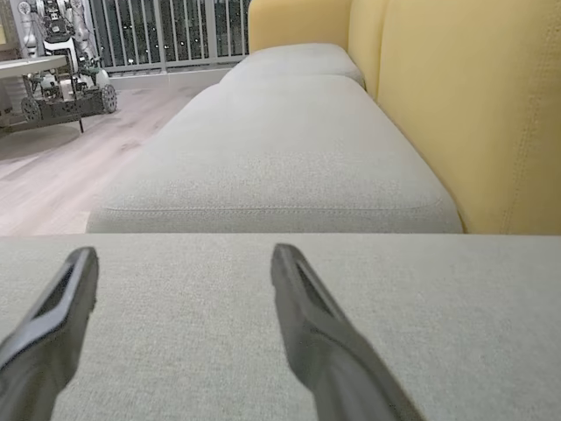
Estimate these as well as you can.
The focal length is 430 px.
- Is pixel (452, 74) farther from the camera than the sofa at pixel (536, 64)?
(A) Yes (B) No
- A
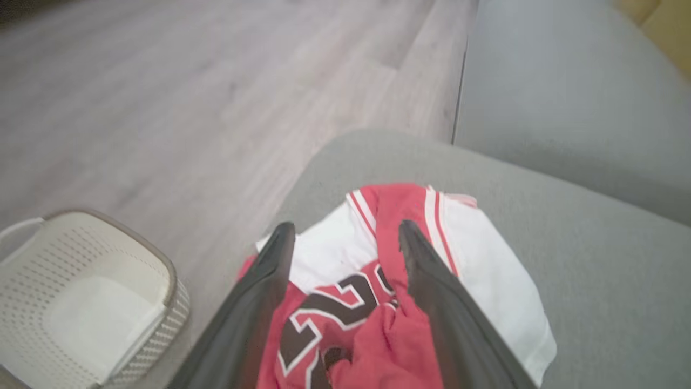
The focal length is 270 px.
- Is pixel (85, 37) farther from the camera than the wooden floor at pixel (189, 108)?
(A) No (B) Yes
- B
